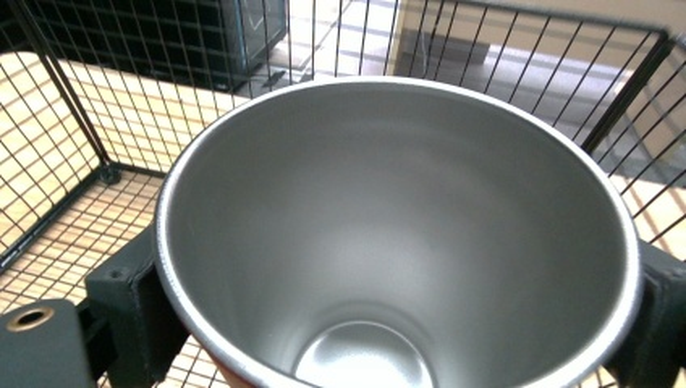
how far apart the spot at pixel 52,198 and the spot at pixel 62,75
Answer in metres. approx 0.096 m
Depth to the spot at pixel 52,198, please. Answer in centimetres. Roughly 26.8 cm.
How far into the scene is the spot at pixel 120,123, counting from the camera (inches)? I'd say 13.2 in.
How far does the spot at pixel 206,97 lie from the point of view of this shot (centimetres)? Depth: 37.2 cm.
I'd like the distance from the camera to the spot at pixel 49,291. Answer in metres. Estimated at 0.213 m.
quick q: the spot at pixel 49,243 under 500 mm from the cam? Yes.
